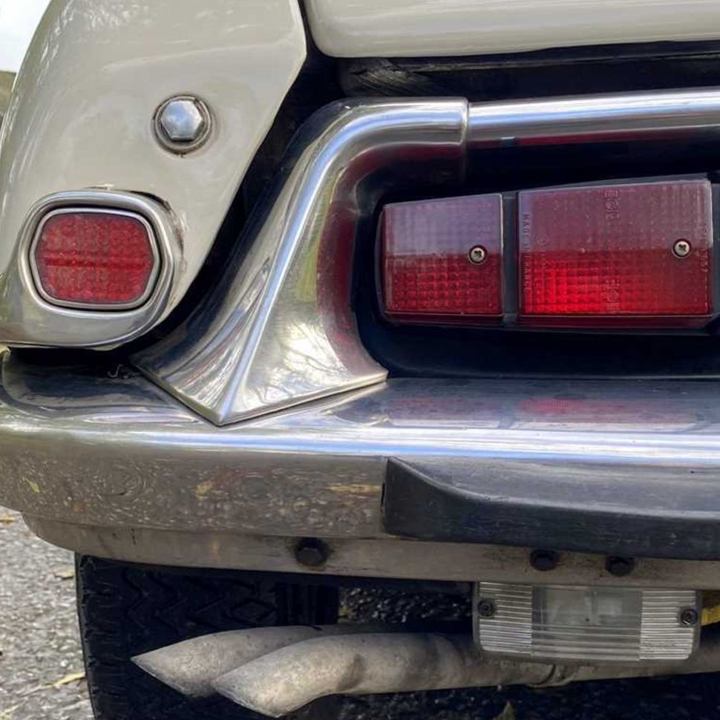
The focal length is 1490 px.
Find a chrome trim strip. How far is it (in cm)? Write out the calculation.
Pixel: (303, 271)
Opposite edges: (206, 416), (412, 102)
Span in pixels = √((412 − 206)² + (416 − 102)²) = 376 px
True span ≈ 19.9 cm
Depth = focal length × true span / span in pixels = 1490 × 19.9 / 376 = 78.9 cm
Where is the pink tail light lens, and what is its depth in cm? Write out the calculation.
Pixel: (556, 257)
Opposite edges: (379, 265), (715, 254)
Span in pixels = √((715 − 379)² + (265 − 254)²) = 336 px
True span ≈ 18.2 cm
Depth = focal length × true span / span in pixels = 1490 × 18.2 / 336 = 80.7 cm
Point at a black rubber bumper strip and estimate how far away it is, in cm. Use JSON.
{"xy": [631, 510], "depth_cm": 70.0}
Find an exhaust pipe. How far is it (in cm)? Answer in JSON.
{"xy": [389, 663], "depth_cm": 80.7}
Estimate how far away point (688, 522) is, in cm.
69.6
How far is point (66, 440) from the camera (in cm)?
75.9
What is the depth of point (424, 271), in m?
0.82
